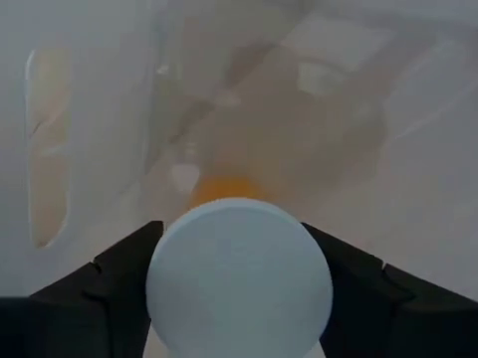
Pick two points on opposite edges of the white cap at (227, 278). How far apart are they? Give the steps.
Real size ≈ 4.1 cm
Edges: (147, 278), (330, 278)
Size in pixels = 330 - 147 = 183 px
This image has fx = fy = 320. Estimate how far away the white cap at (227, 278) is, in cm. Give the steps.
Distance = focal length × real size / size in pixels = 320 × 4.1 / 183 = 7.2 cm
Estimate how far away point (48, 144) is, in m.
0.16
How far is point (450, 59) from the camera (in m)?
0.12
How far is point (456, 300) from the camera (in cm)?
5.8
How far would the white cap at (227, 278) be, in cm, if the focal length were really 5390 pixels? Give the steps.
Distance = focal length × real size / size in pixels = 5390 × 4.1 / 183 = 120.8 cm
